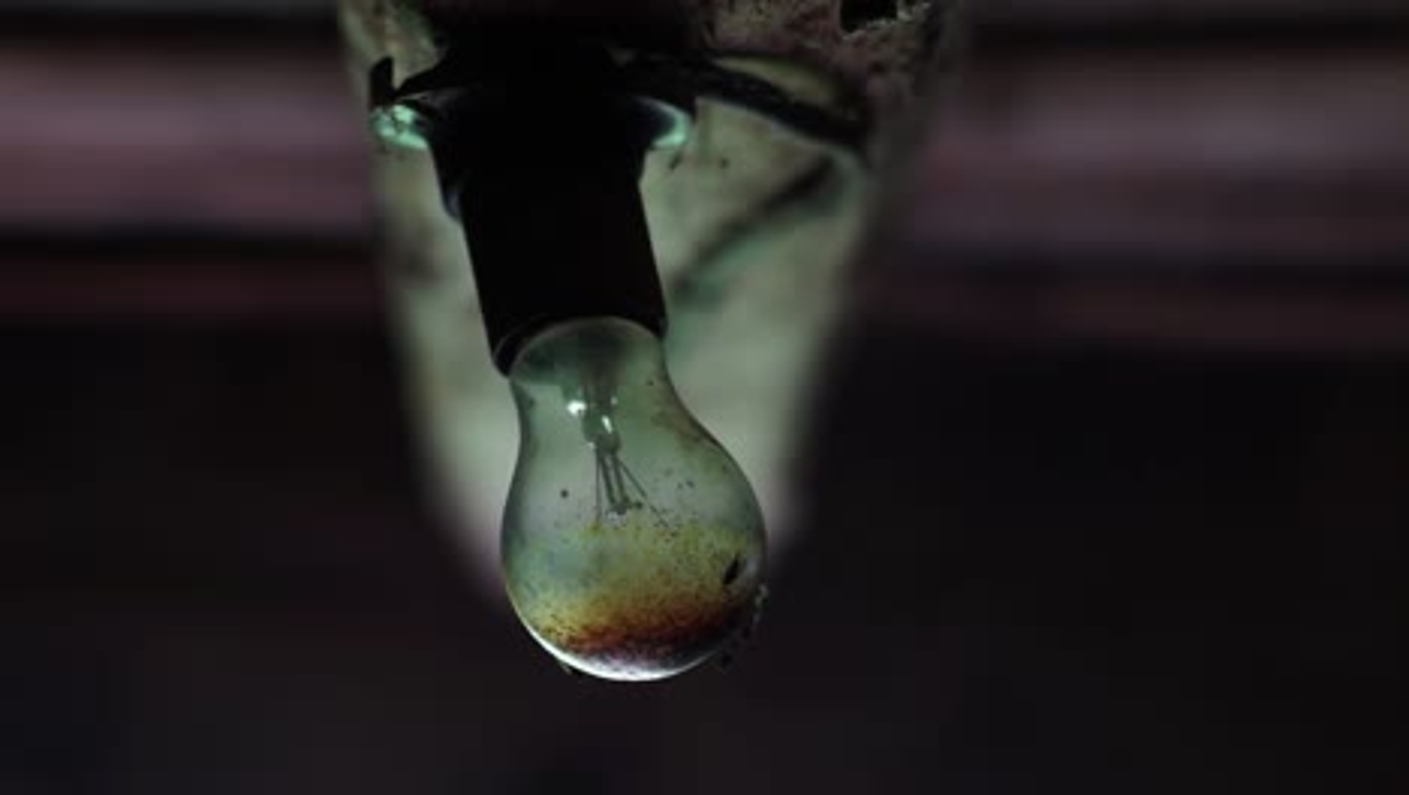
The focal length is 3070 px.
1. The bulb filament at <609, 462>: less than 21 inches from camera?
No
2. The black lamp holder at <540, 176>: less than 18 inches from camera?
No
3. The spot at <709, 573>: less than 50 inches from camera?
Yes
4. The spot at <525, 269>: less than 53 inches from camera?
Yes
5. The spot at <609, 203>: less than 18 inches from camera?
No
